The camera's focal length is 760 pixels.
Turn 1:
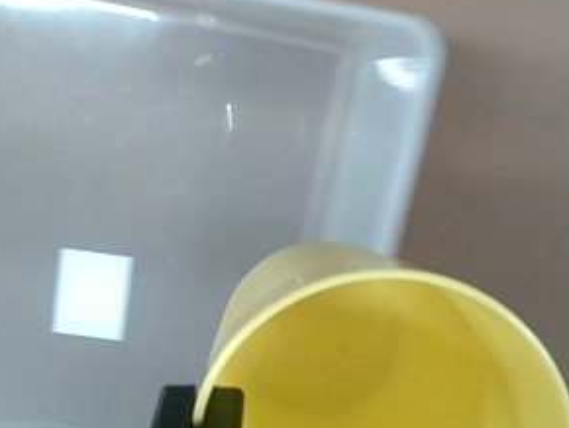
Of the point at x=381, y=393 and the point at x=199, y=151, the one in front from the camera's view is the point at x=381, y=393.
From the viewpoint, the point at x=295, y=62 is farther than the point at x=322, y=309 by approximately 12.9 centimetres.
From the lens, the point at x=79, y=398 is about 39.8 centimetres away.
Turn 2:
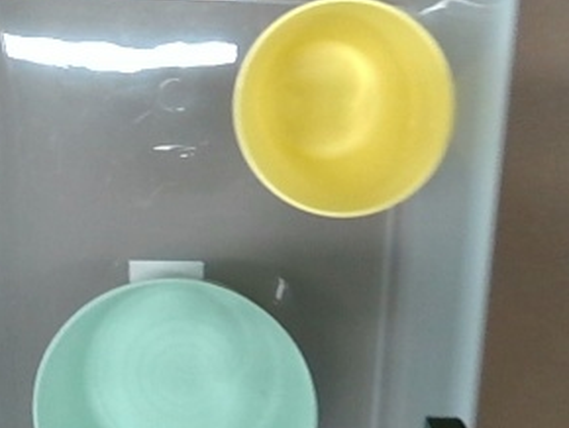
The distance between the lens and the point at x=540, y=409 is 37.9 centimetres.
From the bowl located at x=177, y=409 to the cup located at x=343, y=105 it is 16.6 centimetres.
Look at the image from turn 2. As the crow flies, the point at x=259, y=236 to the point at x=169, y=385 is 8.5 centimetres.
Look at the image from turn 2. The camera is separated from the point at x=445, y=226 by 30.3 centimetres.
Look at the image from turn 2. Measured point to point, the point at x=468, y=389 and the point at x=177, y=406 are 15.2 centimetres apart.
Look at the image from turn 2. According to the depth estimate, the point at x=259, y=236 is 36.1 centimetres from the camera.
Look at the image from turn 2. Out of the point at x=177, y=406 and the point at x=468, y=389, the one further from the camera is the point at x=177, y=406.
